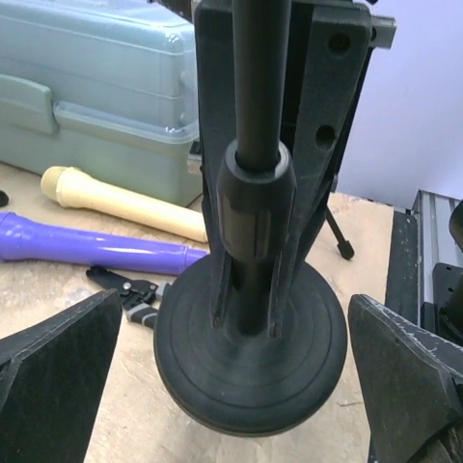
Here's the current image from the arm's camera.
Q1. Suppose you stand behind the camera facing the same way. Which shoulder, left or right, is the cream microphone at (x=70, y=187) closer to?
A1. Left

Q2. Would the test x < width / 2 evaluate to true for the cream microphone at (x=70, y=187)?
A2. Yes

